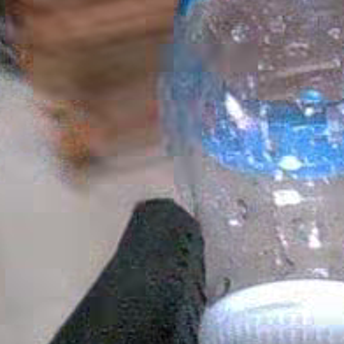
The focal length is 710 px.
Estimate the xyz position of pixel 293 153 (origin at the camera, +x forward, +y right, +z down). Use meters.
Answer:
(0.092, 0.016, -0.002)

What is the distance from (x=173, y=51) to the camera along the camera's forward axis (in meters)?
0.110

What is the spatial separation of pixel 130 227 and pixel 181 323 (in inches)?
0.89

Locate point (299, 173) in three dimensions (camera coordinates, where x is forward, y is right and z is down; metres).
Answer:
(0.091, 0.017, 0.000)

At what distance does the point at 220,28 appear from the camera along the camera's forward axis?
0.335 feet

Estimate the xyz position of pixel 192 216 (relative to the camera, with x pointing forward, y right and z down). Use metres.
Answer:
(0.099, 0.003, 0.006)

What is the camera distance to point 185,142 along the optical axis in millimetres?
103

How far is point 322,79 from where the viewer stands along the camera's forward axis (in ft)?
0.311

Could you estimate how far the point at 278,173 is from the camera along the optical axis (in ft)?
0.300

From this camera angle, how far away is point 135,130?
0.892 m

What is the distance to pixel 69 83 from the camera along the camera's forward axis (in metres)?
0.787

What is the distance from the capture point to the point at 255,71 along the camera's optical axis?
98 mm

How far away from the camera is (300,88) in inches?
3.73

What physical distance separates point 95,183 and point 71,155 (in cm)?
8.2
